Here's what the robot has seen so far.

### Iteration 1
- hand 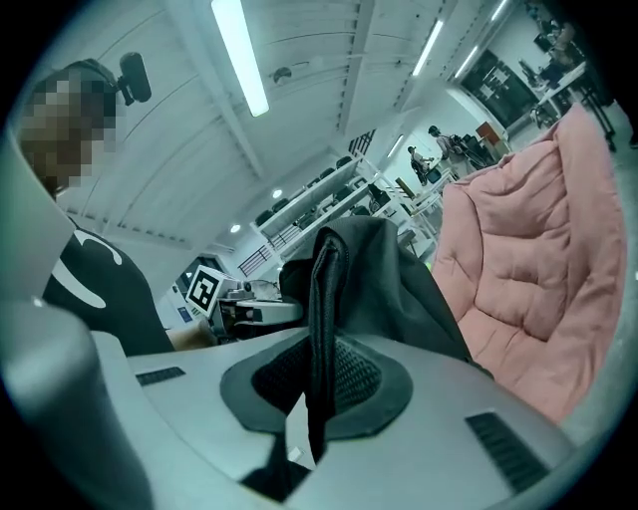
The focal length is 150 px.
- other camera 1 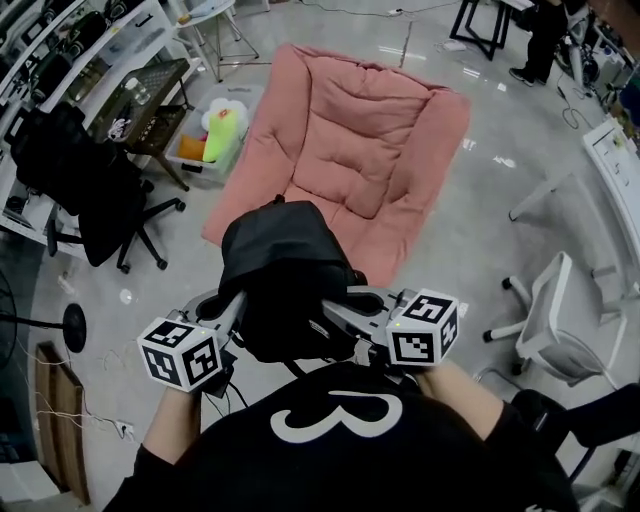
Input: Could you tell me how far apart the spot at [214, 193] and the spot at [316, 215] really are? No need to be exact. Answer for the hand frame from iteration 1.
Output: 6 ft.
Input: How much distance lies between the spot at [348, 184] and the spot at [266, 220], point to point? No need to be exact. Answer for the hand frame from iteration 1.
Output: 5 ft.

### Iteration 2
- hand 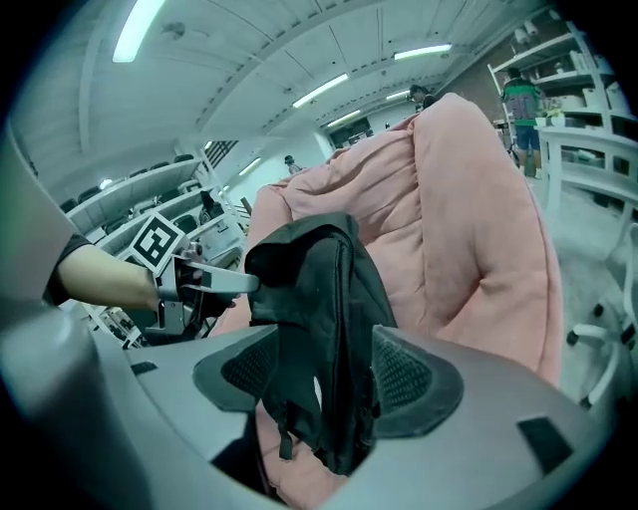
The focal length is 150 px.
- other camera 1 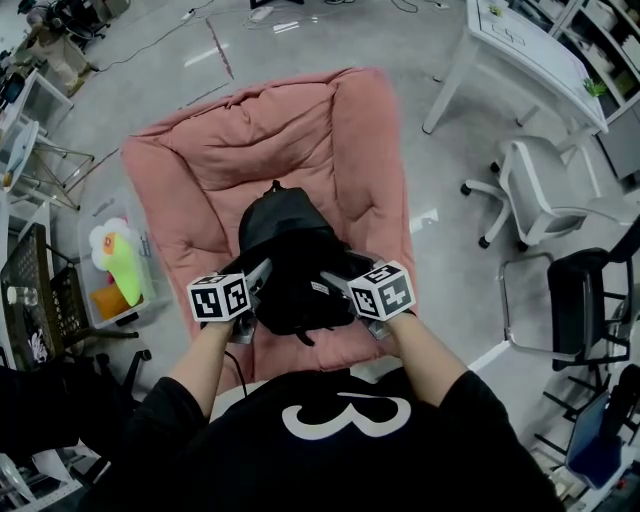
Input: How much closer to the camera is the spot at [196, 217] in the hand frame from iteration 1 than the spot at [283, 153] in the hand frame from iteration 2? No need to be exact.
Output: 8 ft.
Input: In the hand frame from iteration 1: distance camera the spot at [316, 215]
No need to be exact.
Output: 8 ft.
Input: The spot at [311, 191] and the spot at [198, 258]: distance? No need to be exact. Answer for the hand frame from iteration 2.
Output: 1 ft.
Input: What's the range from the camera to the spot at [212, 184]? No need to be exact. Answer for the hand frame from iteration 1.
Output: 6 ft.
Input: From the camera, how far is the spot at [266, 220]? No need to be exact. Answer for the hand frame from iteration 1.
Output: 7 ft.
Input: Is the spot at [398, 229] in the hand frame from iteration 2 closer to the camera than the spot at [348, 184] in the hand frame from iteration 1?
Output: Yep.
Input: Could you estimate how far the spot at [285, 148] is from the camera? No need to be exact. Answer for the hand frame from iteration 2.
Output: 15 ft.
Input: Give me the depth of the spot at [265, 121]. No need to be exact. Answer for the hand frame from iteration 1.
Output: 5 ft.
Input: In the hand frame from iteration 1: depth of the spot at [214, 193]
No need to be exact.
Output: 7 ft.
